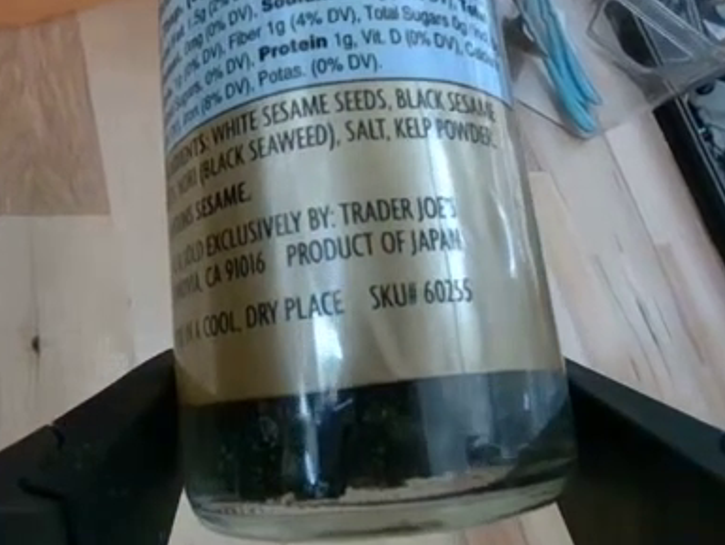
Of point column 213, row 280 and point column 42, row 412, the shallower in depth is point column 213, row 280.
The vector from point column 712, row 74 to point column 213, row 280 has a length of 0.433 m.
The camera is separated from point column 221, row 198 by 0.078 m.
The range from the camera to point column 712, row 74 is 0.412 m.
